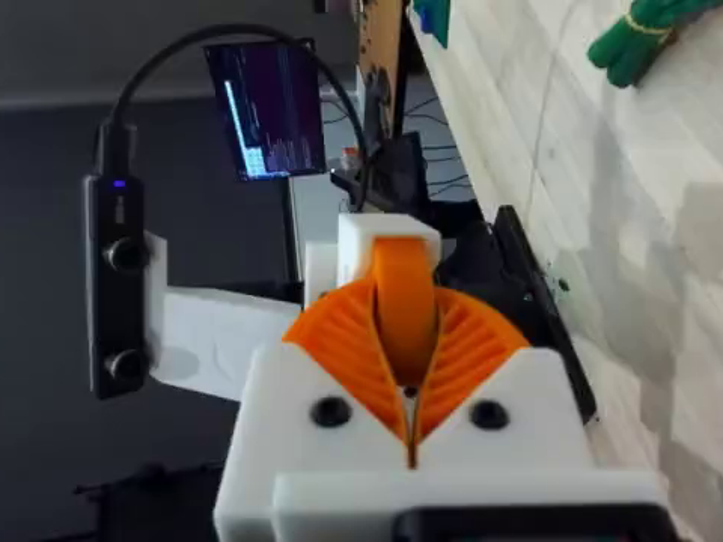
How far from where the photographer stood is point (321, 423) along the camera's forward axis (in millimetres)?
138

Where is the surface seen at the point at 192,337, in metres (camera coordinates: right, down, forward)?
(-0.098, 0.039, 0.329)

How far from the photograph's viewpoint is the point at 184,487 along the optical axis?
2.63m

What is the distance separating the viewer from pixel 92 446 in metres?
3.06

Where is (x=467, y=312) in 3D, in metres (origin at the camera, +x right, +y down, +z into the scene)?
(0.034, 0.013, 0.175)

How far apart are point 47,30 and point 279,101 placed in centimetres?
168.6

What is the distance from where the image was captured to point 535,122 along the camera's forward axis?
1.451ft

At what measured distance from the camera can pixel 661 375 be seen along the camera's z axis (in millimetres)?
305

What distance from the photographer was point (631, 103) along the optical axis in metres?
0.31

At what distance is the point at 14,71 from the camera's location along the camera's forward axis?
3.51m

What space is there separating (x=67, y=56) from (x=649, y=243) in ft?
12.71

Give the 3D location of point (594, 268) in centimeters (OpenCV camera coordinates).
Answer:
(16.0, -0.2, 36.9)

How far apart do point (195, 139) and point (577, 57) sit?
11.466 feet

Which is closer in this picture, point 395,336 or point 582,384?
point 395,336

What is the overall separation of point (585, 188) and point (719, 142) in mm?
128

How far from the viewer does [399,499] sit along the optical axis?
10.5 centimetres

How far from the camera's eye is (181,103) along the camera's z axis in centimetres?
364.4

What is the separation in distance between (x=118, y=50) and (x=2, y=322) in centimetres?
171.2

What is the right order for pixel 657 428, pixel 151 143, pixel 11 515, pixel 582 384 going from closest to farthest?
pixel 657 428 < pixel 582 384 < pixel 11 515 < pixel 151 143

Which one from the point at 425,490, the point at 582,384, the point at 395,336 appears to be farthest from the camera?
the point at 582,384

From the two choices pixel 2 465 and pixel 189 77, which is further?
pixel 189 77

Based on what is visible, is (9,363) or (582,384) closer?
(582,384)

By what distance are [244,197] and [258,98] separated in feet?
3.33
